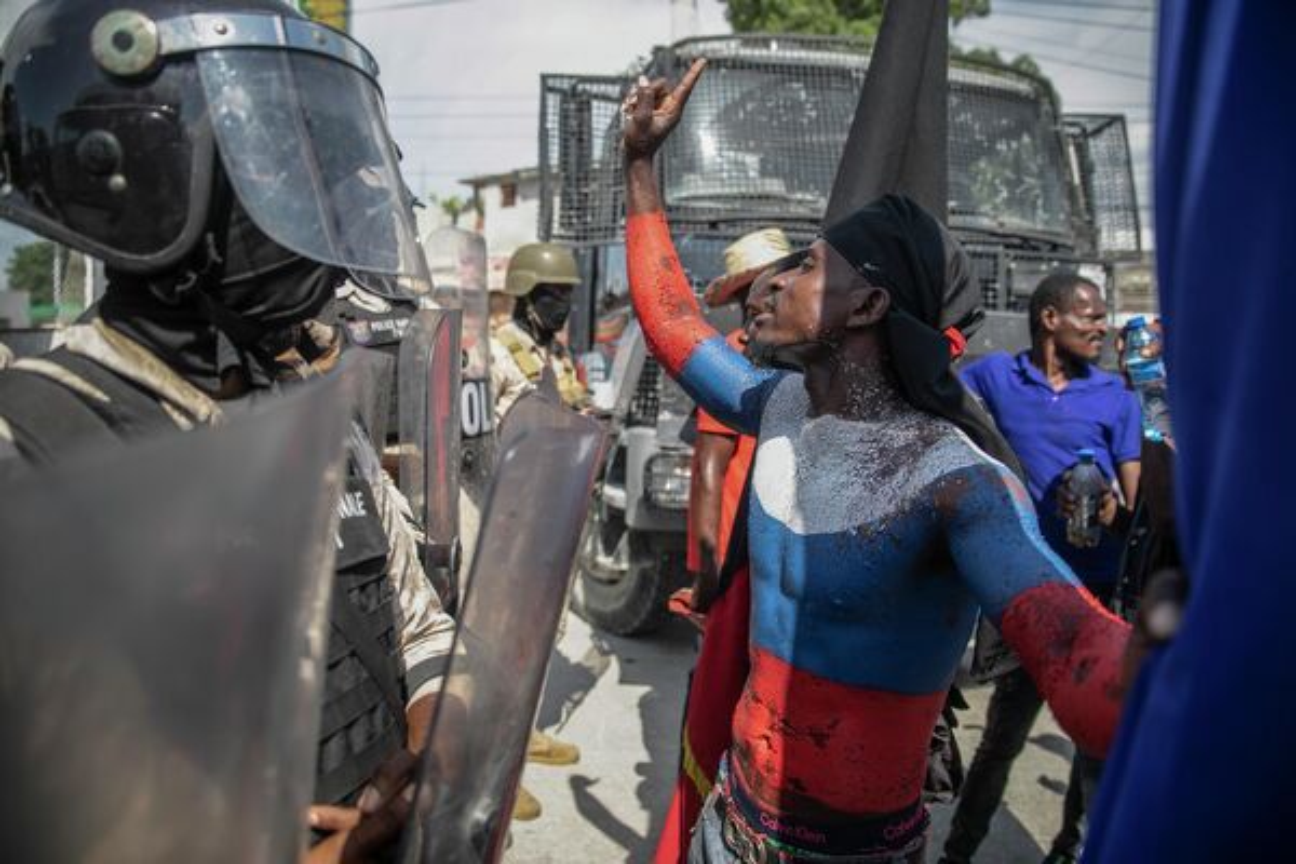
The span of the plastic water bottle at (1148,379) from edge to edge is 0.06 metres.
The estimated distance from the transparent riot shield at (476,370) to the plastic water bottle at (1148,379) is 1.52 metres.
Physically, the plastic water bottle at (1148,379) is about 0.22 metres in length.
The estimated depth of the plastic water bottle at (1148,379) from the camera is 2.50 metres.
